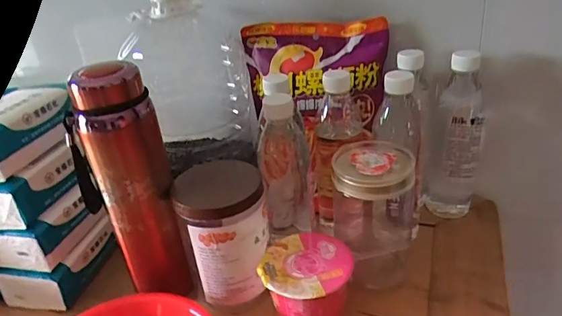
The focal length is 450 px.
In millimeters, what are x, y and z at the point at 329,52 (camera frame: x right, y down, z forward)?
(65, -141, 602)

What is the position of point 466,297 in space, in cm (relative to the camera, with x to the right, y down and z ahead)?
(20.7, 15.5, 50.0)

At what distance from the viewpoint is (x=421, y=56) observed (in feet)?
1.773

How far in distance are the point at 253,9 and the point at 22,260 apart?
0.478 metres

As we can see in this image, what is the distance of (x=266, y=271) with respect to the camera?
1.556ft

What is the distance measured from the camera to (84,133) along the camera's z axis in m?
0.433

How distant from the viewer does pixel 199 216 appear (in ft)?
1.475

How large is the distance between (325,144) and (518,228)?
33.0 cm

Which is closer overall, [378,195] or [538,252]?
[378,195]

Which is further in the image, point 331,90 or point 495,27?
point 495,27

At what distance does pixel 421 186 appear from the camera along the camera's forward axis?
63.2 centimetres

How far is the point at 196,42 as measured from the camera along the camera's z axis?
2.156ft

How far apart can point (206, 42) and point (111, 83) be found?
247 millimetres

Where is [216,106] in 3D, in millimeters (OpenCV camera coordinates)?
(-103, -82, 715)

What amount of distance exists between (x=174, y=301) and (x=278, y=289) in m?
0.121

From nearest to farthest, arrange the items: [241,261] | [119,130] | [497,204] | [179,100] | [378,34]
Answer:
1. [119,130]
2. [241,261]
3. [378,34]
4. [497,204]
5. [179,100]

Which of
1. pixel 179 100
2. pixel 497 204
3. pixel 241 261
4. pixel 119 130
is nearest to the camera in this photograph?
pixel 119 130

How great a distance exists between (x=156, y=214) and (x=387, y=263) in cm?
27.8

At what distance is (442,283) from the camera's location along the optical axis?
518 mm

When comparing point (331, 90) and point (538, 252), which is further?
point (538, 252)

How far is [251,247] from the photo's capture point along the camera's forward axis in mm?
484

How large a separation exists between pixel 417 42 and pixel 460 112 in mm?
135

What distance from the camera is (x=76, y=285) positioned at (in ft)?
1.782
